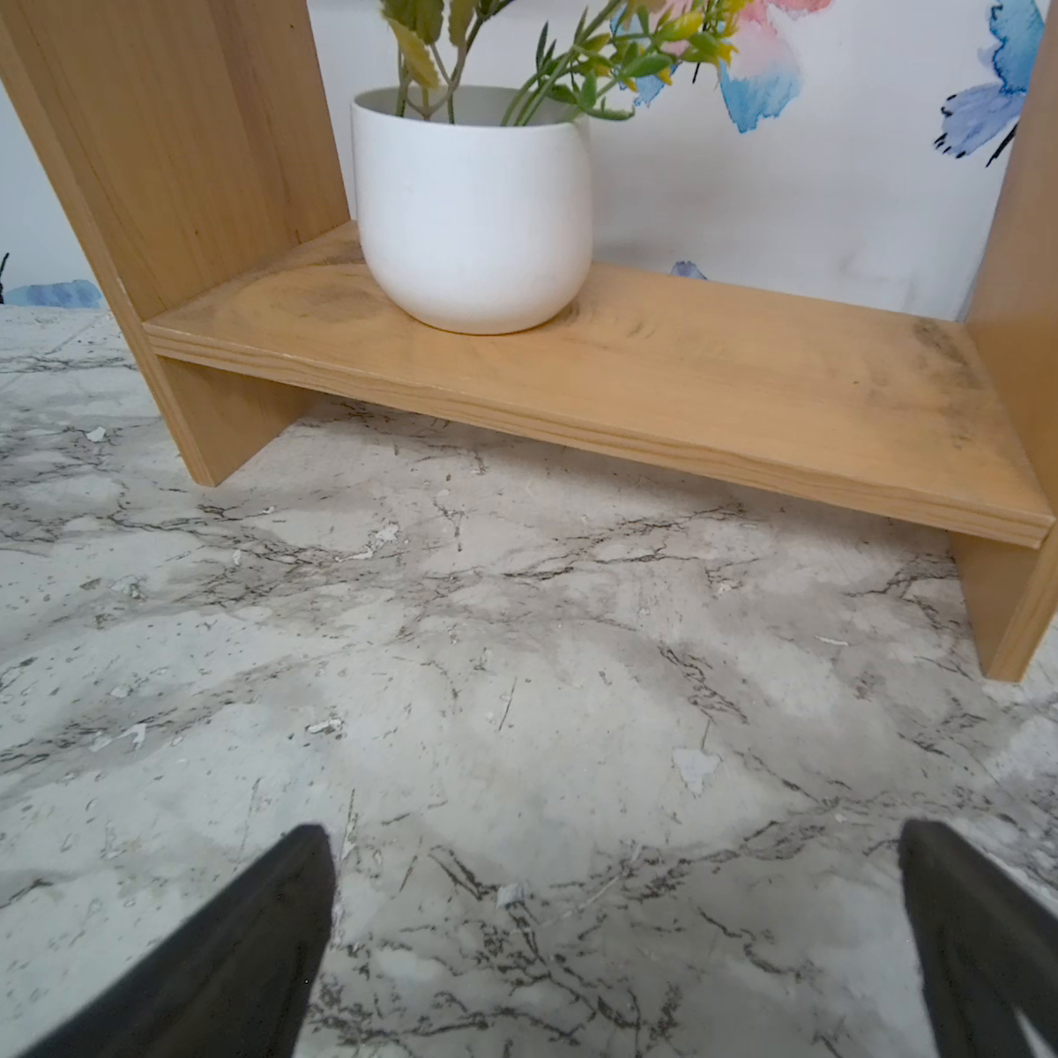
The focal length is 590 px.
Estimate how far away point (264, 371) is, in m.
0.237
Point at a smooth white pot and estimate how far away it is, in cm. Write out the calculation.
Location: (472, 192)
Opposite edges: (358, 213), (592, 207)
Size in pixels = √((592 - 358)² + (213 - 207)²) = 234 px
True size ≈ 9.1 cm
Depth = focal length × true size / size in pixels = 590 × 9.1 / 234 = 22.9 cm
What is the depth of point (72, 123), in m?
0.205
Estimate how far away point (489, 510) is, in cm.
29.0
